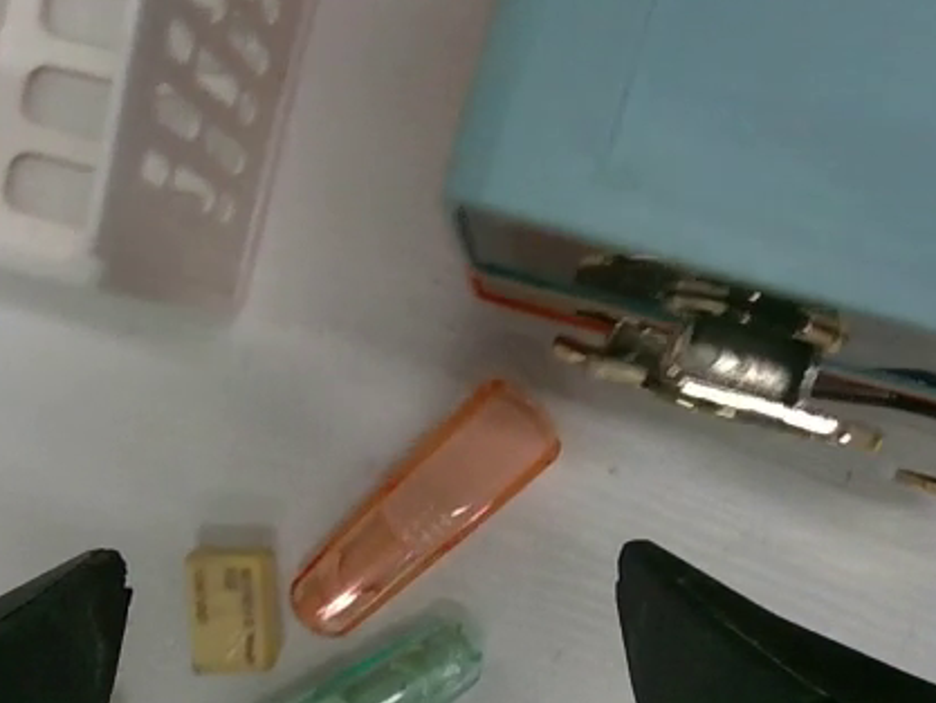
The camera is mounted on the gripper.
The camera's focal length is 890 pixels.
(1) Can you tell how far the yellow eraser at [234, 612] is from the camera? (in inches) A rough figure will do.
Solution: about 9 inches
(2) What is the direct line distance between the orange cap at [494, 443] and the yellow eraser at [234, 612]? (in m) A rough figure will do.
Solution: about 0.08 meters
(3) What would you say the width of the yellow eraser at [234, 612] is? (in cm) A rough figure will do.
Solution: about 2 centimeters
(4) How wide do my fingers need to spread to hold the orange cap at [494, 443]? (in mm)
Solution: about 24 millimeters
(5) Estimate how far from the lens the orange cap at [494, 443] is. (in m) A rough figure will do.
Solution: about 0.22 meters
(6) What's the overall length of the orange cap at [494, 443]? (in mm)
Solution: about 84 millimeters
